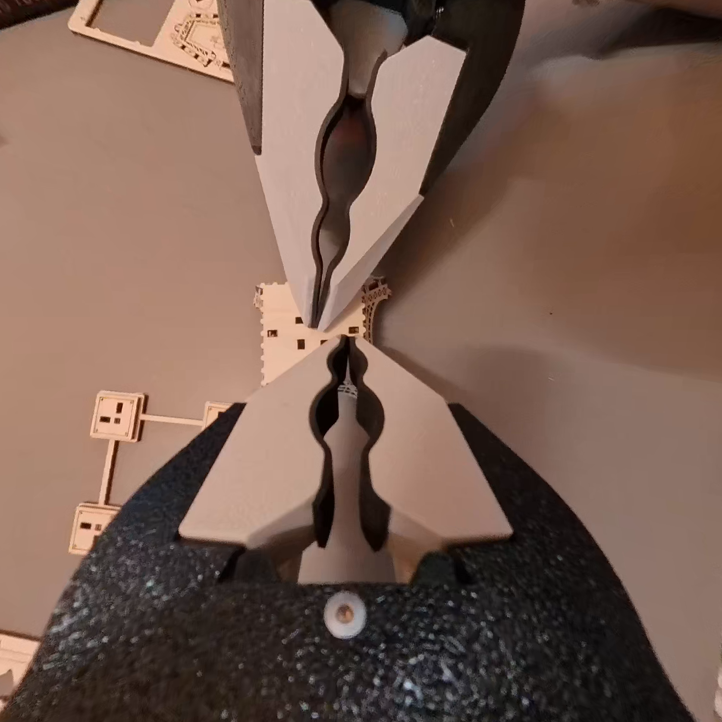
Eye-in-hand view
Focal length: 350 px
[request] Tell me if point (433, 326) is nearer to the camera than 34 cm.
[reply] yep
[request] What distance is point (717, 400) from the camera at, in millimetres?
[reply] Roughly 180 mm from the viewpoint.
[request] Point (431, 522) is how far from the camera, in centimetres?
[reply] About 6.6 cm from the camera.
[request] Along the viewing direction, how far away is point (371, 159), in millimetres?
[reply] 125 mm, roughly.
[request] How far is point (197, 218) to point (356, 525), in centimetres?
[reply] I'd say 19.0 cm.
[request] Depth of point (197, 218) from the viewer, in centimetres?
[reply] The depth is 19.9 cm.
